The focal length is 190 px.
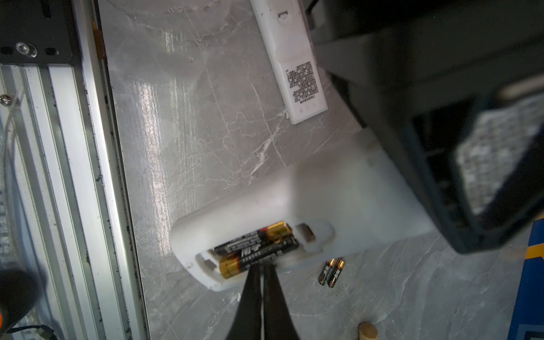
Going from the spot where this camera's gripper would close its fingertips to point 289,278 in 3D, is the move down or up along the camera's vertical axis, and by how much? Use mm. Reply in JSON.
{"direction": "down", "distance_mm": 108}

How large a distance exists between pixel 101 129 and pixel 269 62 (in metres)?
0.203

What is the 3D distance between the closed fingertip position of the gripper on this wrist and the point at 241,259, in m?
0.013

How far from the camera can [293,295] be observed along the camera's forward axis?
291mm

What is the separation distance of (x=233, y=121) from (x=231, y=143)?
2.5 cm

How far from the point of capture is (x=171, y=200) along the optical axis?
234mm

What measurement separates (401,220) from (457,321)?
0.522m

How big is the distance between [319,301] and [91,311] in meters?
0.310

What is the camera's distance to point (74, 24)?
19.1cm

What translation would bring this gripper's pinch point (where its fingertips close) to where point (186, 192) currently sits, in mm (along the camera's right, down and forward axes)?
(-98, -19, 142)

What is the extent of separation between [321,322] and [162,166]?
330 millimetres

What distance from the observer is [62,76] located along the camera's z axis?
195 millimetres

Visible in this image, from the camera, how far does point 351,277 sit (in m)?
0.307

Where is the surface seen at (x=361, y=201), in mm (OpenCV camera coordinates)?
(36, 13, 71)

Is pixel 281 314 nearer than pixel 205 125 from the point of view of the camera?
Yes

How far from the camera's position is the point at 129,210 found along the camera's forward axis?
0.751ft

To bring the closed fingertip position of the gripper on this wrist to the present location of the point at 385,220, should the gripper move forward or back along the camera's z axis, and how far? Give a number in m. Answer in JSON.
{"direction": "back", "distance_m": 0.020}

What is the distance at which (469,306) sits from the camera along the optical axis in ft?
1.238

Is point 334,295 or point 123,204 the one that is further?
point 334,295

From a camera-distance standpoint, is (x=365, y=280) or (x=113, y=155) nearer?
(x=113, y=155)

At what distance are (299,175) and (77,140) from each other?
25.6 cm

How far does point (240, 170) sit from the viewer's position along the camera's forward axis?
245mm

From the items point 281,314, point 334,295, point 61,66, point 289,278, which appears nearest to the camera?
point 281,314

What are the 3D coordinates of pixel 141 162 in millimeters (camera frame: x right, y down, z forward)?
(-144, -3, 222)

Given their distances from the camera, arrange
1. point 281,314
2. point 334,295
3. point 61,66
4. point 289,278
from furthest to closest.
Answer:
point 334,295, point 289,278, point 61,66, point 281,314

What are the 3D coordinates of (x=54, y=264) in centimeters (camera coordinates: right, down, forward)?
(-24.4, 10.7, 22.0)

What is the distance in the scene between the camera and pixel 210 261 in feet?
0.331
